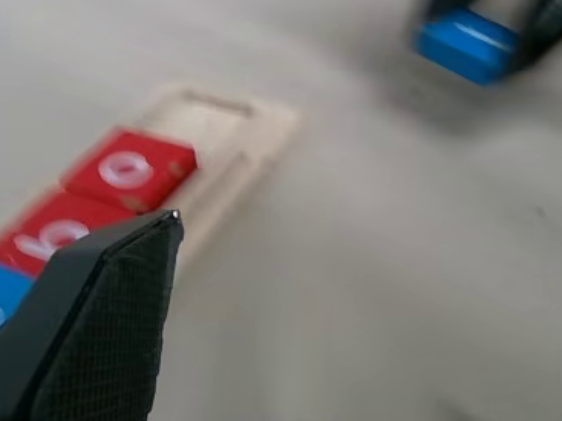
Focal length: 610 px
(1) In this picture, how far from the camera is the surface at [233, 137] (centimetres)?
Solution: 21.2
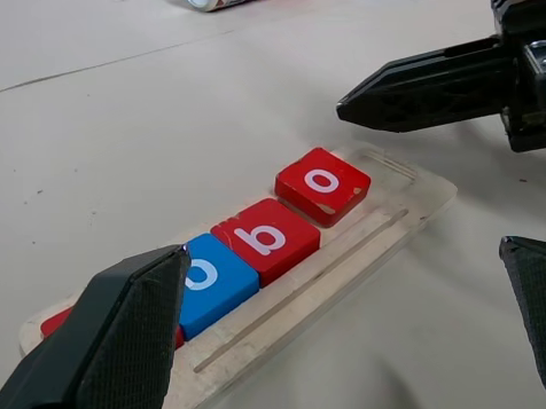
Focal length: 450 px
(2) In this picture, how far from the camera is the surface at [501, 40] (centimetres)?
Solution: 17.0
